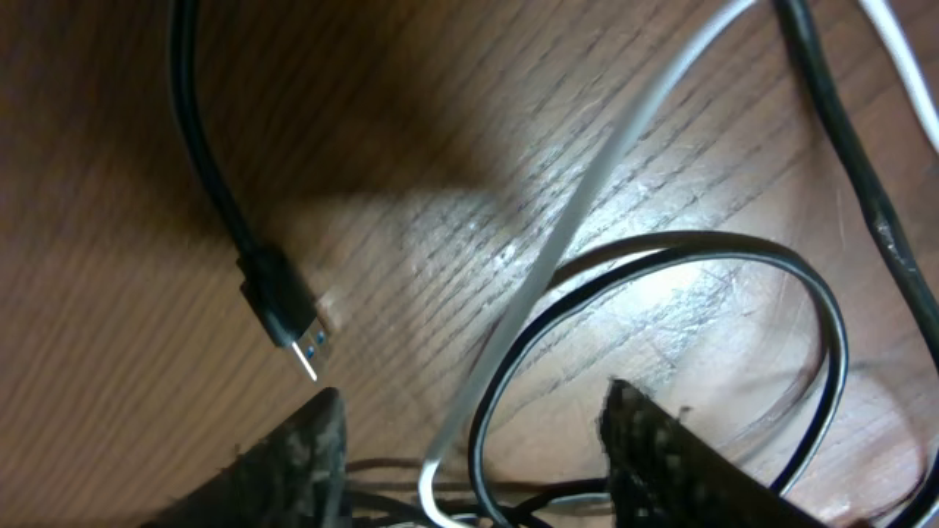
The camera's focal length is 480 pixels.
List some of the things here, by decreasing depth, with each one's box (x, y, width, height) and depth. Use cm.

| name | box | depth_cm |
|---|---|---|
| black USB cable | [169, 0, 160, 381] | 11.4 |
| white cable | [418, 0, 338, 528] | 10.9 |

